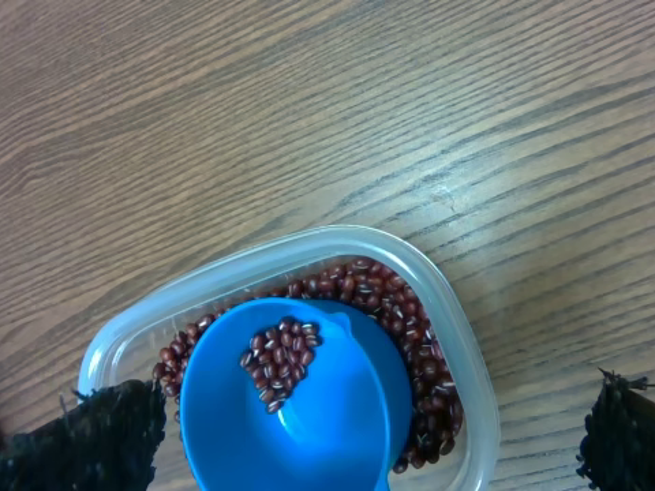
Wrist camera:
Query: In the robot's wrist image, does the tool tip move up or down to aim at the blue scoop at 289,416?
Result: down
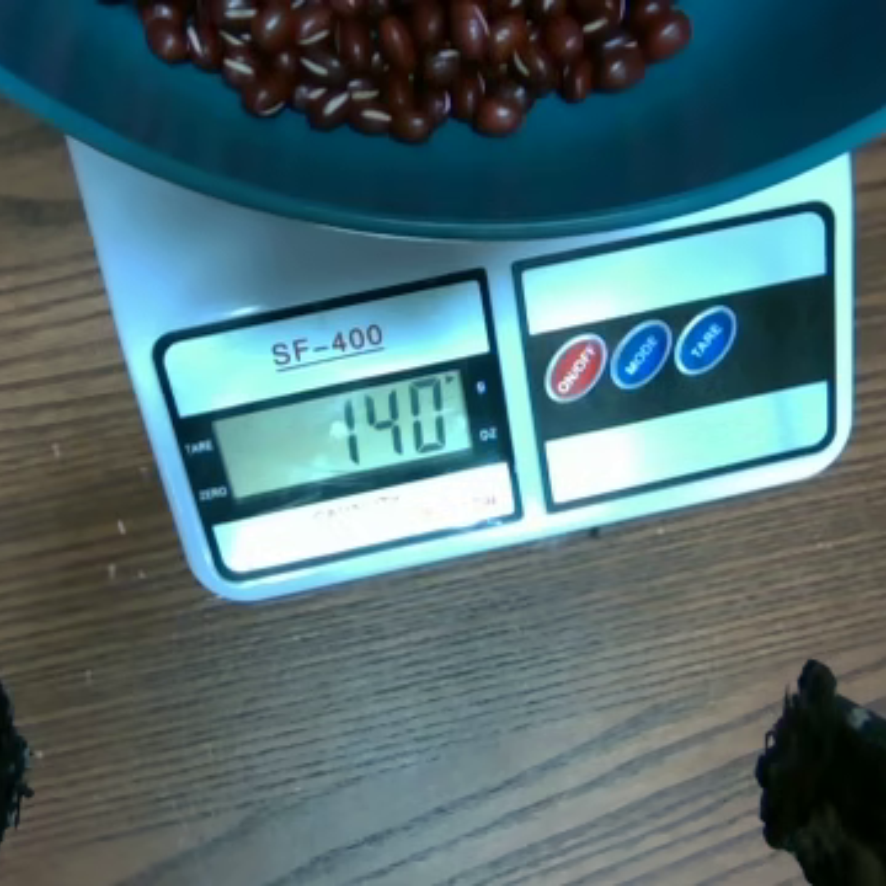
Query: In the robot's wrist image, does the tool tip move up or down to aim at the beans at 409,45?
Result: up
